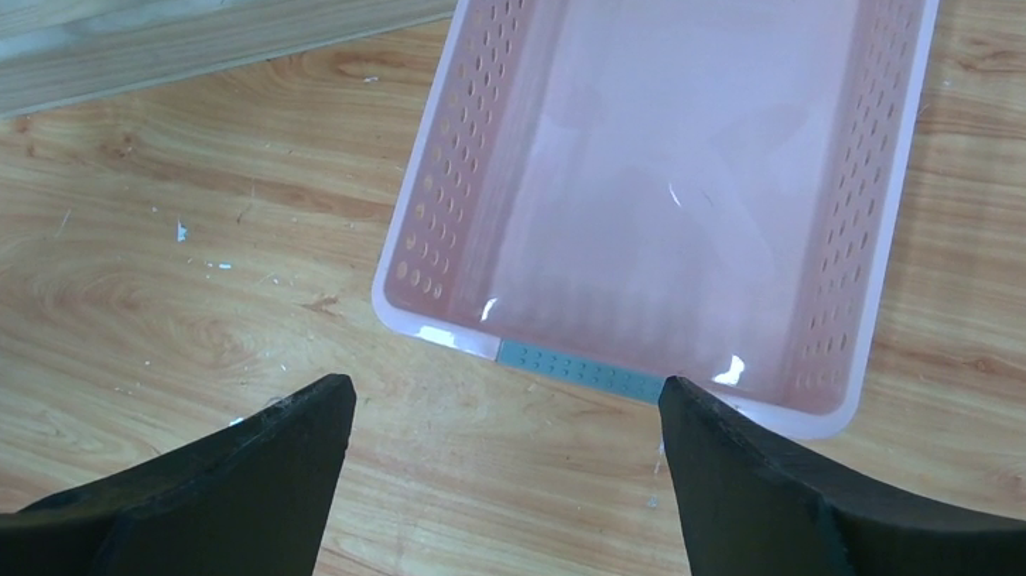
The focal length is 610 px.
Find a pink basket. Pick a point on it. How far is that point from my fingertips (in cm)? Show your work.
Where the fingertips would meet: pixel (505, 391), depth ≈ 14.9 cm
Pink basket: pixel (642, 229), depth ≈ 34.2 cm
Ahead = object depth − fingertip depth = 34.2 − 14.9 = 19.3 cm
Right of the fingertips ≈ 6.9 cm
Down from the fingertips ≈ -6.6 cm
Straight-line distance = √(ahead² + right² + down²) = √(19.3² + 6.9² + (-6.6)²) = 21.5 cm
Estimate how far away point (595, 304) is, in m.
0.339
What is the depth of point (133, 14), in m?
0.364
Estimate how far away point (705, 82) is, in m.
0.349
